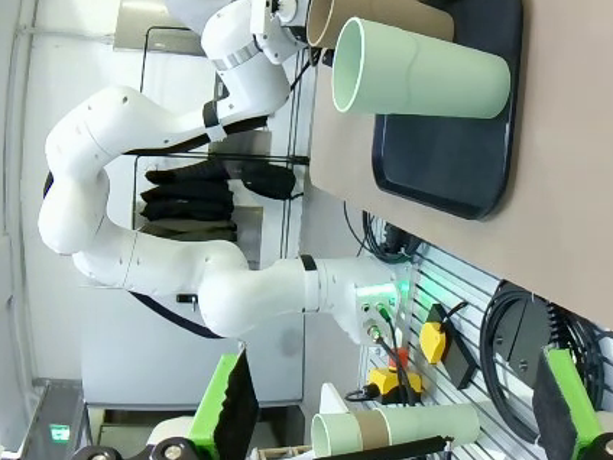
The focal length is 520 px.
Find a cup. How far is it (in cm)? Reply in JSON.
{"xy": [389, 68], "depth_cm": 43.3}
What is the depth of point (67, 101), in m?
3.695
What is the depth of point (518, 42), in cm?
47.1
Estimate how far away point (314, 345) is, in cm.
429.4
